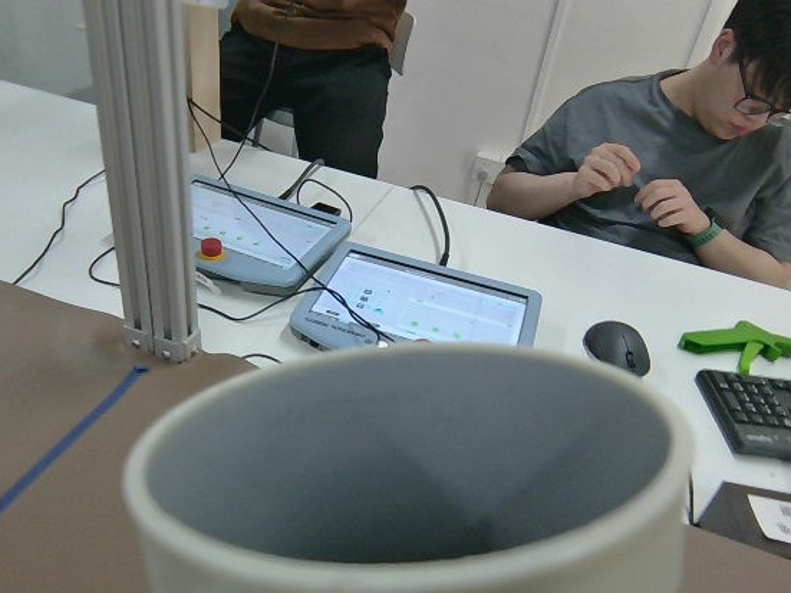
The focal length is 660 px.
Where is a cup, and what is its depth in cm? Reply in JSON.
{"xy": [406, 516], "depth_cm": 14.6}
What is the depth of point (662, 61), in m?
2.041
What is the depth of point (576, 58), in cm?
211.7
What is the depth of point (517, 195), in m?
1.293
